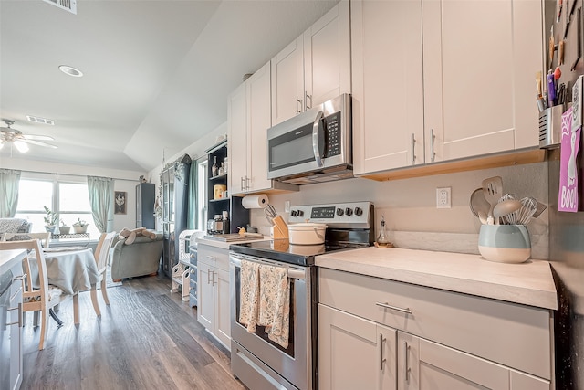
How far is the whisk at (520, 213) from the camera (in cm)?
105.6
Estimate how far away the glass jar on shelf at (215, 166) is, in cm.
302.5
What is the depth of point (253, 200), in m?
2.430
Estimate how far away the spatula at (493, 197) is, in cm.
118.2
